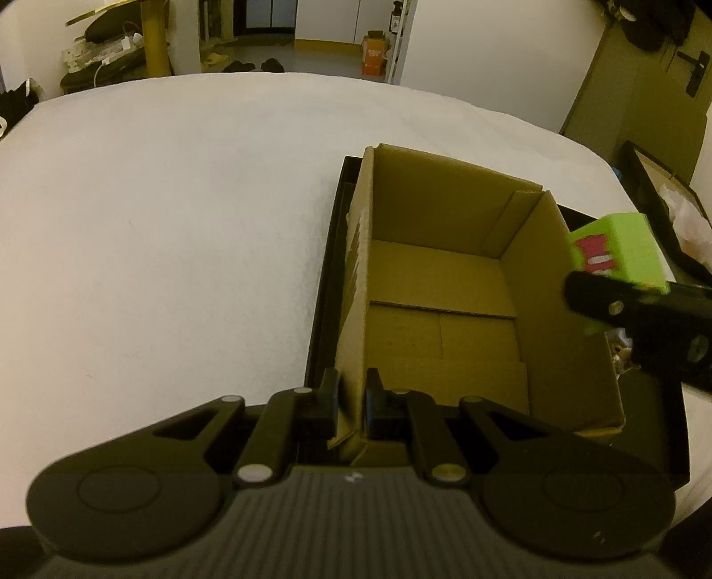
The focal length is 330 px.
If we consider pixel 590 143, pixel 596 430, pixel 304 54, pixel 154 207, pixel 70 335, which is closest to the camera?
pixel 596 430

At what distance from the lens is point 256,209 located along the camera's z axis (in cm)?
30.9

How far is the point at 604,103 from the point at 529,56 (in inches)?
15.90

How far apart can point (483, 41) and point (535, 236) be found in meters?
1.42

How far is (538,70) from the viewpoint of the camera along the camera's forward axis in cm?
110.1

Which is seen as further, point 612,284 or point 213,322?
point 213,322

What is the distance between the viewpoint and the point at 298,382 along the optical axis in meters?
0.22

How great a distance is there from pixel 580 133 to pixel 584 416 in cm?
164.3

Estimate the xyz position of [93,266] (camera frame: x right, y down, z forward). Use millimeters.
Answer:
(-249, -30, 246)

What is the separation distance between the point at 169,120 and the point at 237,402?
0.51 meters

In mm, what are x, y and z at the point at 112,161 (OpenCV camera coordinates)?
(-331, -188, 339)

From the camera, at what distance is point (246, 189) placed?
32.6 cm

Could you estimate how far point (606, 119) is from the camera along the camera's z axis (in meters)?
0.96

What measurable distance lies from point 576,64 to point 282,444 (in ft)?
6.03

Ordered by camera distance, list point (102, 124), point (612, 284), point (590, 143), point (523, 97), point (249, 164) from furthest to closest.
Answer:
point (523, 97) → point (590, 143) → point (102, 124) → point (249, 164) → point (612, 284)

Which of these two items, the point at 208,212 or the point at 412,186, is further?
the point at 208,212

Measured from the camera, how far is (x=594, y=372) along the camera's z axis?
158mm

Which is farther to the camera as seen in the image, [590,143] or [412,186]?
[590,143]

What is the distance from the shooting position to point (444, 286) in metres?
0.26

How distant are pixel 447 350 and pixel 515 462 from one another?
6.92 inches

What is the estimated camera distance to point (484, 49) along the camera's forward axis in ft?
3.55

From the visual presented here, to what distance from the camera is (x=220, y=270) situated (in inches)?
10.37

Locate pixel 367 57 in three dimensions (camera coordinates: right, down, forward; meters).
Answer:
(0.091, -1.500, 1.674)
